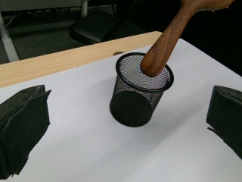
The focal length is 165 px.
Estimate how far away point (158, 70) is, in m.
0.22
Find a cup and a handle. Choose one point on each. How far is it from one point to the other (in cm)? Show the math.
Cup: pixel (140, 91), depth ≈ 22.4 cm
Handle: pixel (163, 47), depth ≈ 21.0 cm
Offset in the image plane ≈ 6.3 cm
Depth offset = 22.4 - 21.0 = 1.4 cm
Distance = sqrt(offset in the image plane^2 + depth offset^2) = sqrt(6.3^2 + 1.4^2) = 6.5 cm
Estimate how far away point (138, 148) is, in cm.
26.6
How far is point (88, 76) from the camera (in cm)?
36.4
